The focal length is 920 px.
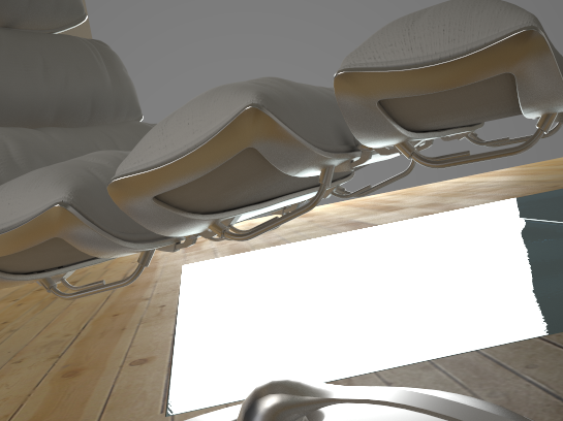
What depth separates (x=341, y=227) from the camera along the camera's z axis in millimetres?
4046

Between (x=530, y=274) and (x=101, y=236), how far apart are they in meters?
1.38

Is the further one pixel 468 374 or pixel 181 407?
pixel 181 407

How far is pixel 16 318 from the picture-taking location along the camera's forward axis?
9.56ft

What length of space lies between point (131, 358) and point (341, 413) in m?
0.96

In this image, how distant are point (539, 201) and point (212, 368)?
2.19 m

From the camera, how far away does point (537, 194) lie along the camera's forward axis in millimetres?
3762

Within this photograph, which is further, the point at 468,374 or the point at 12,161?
the point at 468,374

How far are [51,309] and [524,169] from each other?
3728 millimetres

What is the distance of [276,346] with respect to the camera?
64.0 inches

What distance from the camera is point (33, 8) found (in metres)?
1.10

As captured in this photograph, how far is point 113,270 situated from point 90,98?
10.3 ft

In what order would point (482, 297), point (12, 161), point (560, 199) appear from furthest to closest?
point (560, 199), point (482, 297), point (12, 161)

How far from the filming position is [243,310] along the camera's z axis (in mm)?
2134

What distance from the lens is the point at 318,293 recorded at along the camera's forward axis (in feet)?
7.10

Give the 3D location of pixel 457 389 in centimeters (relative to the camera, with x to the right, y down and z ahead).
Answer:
(21, 22, 113)

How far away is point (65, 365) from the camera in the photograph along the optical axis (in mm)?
1844

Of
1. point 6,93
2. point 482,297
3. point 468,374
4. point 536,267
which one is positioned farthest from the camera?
point 536,267

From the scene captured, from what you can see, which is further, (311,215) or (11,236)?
(311,215)

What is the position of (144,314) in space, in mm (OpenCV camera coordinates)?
(-361, 272, 2407)

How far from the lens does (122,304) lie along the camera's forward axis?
107 inches

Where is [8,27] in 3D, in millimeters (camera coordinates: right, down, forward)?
(-334, -224, 1101)

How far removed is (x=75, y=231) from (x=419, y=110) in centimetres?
25
